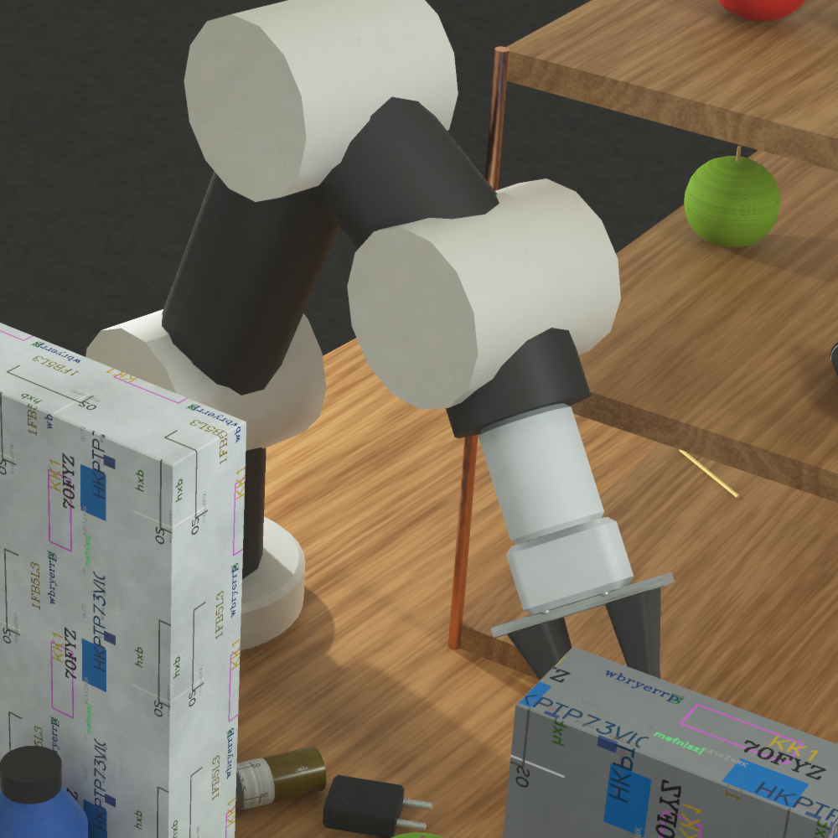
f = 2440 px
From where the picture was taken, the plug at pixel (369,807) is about 4.4 ft away.
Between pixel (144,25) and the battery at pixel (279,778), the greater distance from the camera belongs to pixel (144,25).
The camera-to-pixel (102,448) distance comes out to 3.7 ft.
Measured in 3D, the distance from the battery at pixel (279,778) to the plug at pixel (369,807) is 0.2 ft.
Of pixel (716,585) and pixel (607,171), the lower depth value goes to pixel (716,585).
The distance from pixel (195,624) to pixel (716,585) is 1.7 ft.
